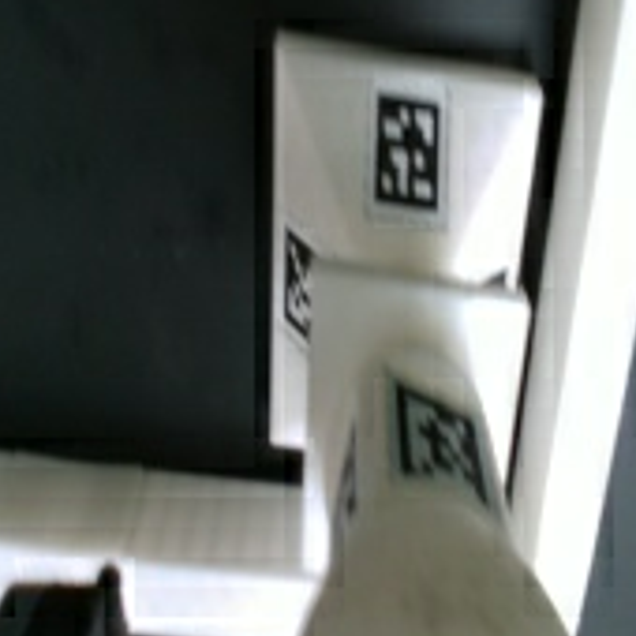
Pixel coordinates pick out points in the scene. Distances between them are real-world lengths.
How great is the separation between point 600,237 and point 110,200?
16.5 centimetres

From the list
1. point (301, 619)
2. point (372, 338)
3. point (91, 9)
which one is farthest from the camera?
point (301, 619)

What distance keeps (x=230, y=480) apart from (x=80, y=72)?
0.338 feet

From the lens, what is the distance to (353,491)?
129 mm

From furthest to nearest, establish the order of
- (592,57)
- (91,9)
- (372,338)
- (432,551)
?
(91,9), (592,57), (372,338), (432,551)

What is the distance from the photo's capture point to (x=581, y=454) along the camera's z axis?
0.197 meters

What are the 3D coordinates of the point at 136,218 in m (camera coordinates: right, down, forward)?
(-0.065, -0.020, 0.216)

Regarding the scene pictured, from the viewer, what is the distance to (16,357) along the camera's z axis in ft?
0.771

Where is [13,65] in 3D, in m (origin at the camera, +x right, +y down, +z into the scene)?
(-0.102, -0.048, 0.204)

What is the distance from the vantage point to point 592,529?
20.5 centimetres

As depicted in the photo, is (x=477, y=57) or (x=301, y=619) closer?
(x=477, y=57)

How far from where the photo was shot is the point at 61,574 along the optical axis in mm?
223

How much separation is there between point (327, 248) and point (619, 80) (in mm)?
92

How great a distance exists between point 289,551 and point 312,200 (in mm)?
79

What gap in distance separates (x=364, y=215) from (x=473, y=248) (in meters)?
0.037

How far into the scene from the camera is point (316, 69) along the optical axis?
0.190 meters

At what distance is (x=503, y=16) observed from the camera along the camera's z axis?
0.190m

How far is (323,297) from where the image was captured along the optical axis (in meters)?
0.148

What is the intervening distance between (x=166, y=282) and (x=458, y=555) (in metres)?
0.151

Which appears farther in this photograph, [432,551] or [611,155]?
[611,155]

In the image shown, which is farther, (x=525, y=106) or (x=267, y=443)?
(x=267, y=443)

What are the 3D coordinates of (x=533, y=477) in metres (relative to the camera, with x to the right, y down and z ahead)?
(0.079, 0.033, 0.214)

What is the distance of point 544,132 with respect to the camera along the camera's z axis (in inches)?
7.85
